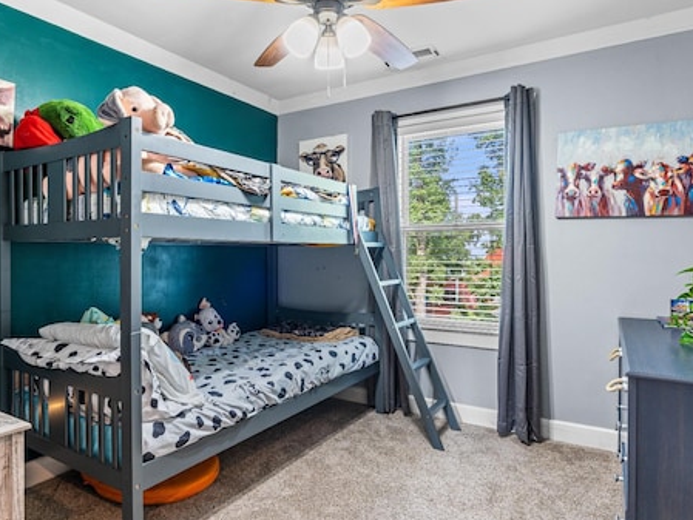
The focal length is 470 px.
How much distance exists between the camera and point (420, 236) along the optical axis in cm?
345

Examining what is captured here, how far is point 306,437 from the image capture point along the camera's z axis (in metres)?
3.00

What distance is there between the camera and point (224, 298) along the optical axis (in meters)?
3.47

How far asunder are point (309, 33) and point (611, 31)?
191 centimetres

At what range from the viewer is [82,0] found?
2.31m

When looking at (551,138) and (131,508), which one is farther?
(551,138)

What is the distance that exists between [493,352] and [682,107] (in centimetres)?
177

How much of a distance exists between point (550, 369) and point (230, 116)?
2812mm

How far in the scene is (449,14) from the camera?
8.34ft

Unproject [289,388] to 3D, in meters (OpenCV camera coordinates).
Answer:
(-0.30, 0.66, 2.45)

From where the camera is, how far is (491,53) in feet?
10.0

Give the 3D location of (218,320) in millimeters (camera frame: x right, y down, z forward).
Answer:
(-897, 416, 3248)

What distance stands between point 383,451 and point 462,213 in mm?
1632

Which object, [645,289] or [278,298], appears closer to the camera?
[645,289]

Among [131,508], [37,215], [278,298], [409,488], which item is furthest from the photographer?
[278,298]

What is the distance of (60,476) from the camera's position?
7.86 ft

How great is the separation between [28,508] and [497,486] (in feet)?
7.26

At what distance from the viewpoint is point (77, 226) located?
1.77 metres

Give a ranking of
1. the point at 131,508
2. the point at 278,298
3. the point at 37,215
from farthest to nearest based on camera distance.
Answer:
the point at 278,298, the point at 37,215, the point at 131,508

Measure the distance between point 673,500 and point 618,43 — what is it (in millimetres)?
2409

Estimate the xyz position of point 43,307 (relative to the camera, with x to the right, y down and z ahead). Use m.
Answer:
(-1.55, 0.24, 2.34)

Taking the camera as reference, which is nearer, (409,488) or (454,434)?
(409,488)

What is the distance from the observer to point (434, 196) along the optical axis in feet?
11.1
